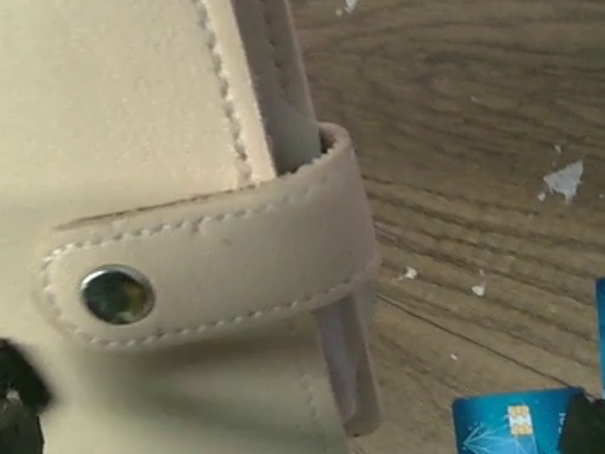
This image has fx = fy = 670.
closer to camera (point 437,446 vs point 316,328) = Point 316,328
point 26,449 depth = 9.1 cm
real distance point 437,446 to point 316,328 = 20.7 cm
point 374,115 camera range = 34.1 cm
